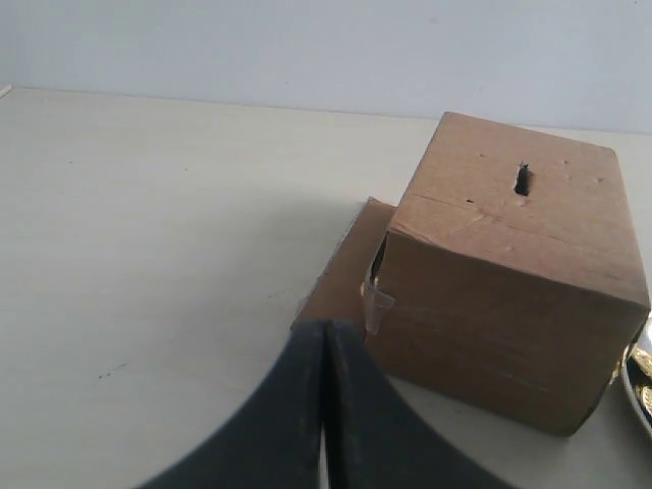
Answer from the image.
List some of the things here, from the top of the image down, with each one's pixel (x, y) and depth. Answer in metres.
1. small black object: [522, 187], 0.329 m
2. brown cardboard box: [508, 263], 0.259 m
3. round metal bowl: [633, 375], 0.324 m

